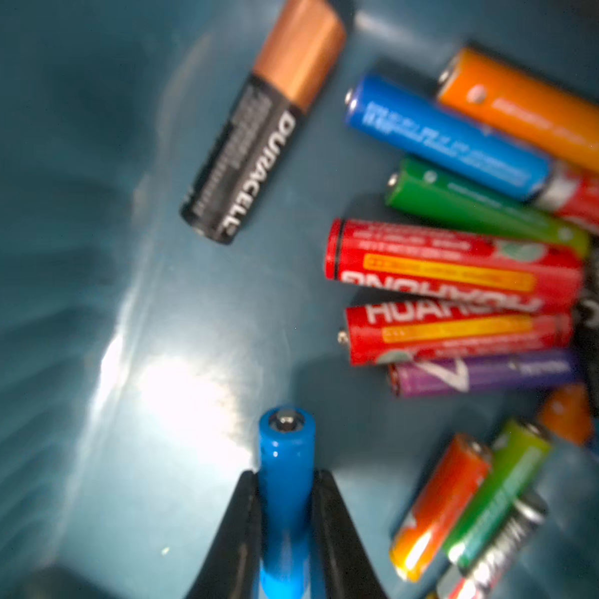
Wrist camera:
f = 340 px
Tell me the horizontal and vertical moves to align the end effector with the bright blue battery at (287, 440). Report lengths in inches. Roughly is fine.
0 in right, then 1 in up

